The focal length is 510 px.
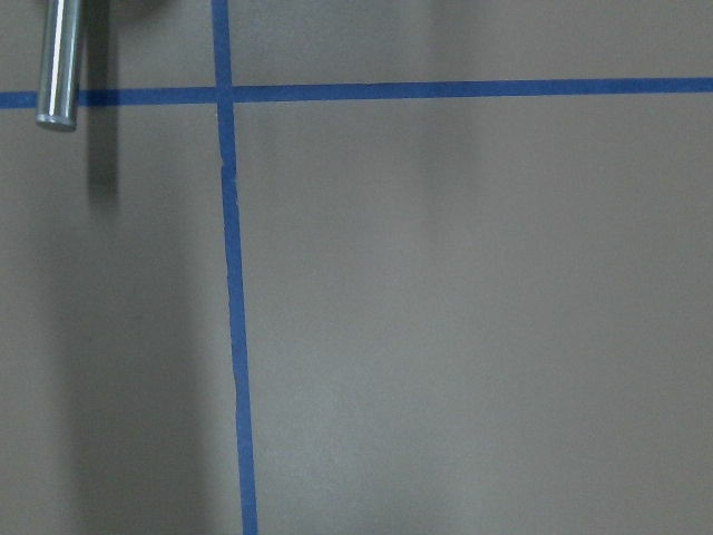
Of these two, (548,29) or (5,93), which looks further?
(548,29)

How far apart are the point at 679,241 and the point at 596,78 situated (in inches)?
4.96

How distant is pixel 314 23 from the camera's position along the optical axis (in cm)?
32.4

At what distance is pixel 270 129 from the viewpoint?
0.326 m

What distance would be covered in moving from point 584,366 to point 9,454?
0.383m

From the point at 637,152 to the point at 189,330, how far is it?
321 millimetres

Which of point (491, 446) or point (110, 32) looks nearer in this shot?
point (110, 32)

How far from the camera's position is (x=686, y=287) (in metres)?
0.360

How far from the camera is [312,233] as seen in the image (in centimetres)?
33.3

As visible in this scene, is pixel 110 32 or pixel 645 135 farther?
pixel 645 135

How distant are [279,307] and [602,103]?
254mm

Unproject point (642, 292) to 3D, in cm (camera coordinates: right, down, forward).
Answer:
(19.7, 1.9, 35.7)

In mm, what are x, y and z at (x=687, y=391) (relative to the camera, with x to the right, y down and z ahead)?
(235, 90, 366)

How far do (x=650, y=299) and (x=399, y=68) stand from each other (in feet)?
0.766

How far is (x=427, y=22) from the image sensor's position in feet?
1.083

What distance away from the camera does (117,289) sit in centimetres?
32.5

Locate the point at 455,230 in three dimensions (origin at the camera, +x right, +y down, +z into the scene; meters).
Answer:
(0.065, -0.024, 0.342)

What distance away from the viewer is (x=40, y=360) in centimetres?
32.4

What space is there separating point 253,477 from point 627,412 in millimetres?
263

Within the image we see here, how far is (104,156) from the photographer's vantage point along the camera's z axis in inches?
12.53

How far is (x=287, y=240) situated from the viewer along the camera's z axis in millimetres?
332
